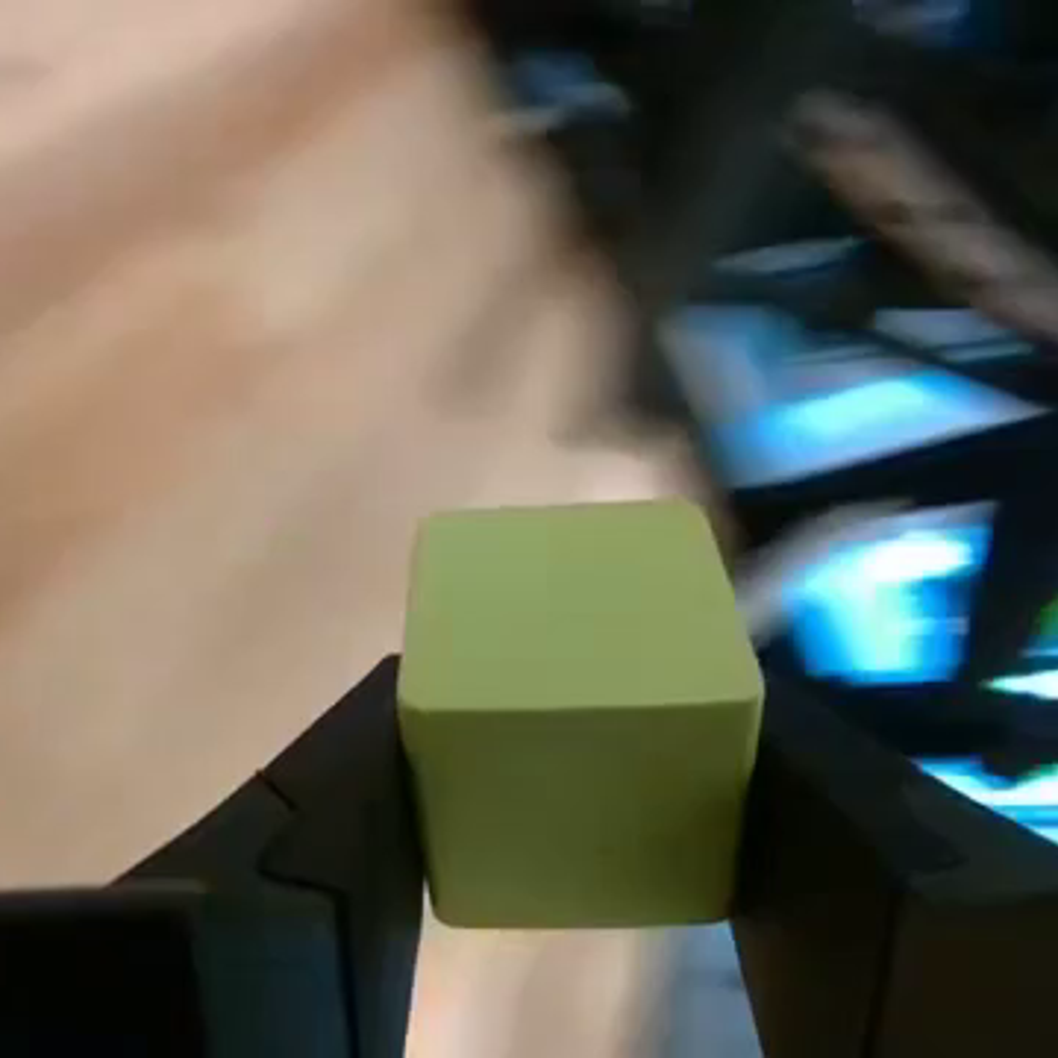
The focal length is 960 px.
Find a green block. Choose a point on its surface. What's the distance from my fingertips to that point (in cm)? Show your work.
Where the fingertips would meet: pixel (550, 705), depth ≈ 11.0 cm
Green block: pixel (580, 671), depth ≈ 8.1 cm
Forward = object depth - fingertip depth = 8.1 - 11.0 = -2.9 cm
Right of the fingertips ≈ 0.0 cm
Down from the fingertips ≈ -0.8 cm
Straight-line distance = sqrt(forward^2 + right^2 + down^2) = sqrt((-2.9)^2 + 0.0^2 + (-0.8)^2) = 3.0 cm
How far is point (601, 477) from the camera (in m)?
0.554
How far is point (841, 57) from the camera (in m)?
0.143
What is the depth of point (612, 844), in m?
0.085
